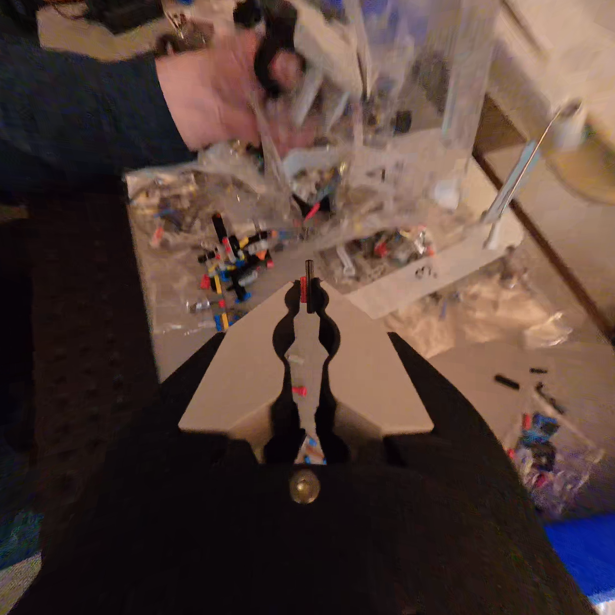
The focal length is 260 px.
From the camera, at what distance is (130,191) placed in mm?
284

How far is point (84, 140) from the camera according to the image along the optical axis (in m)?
0.258

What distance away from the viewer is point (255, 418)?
66 millimetres

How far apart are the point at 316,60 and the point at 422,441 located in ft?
0.701

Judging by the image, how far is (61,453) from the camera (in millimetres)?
217

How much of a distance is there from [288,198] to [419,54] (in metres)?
0.150

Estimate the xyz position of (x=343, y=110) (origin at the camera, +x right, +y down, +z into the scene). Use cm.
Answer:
(2.6, -14.2, 18.6)

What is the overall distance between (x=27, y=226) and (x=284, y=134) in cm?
30.4

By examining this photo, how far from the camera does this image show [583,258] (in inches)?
13.85

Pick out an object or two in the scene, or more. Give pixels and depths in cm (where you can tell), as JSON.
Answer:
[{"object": "dark axle", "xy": [309, 286]}, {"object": "table", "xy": [466, 372], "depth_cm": 28.7}]

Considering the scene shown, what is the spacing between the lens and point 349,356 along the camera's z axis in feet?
0.278

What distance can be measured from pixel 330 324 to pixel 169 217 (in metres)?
0.298

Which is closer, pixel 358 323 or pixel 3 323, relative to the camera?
pixel 358 323

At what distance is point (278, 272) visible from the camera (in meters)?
0.311

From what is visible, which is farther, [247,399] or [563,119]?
[563,119]

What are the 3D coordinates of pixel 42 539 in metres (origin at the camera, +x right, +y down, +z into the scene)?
(-0.203, 0.178, 0.198)

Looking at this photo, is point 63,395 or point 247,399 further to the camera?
point 63,395

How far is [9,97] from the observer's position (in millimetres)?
234
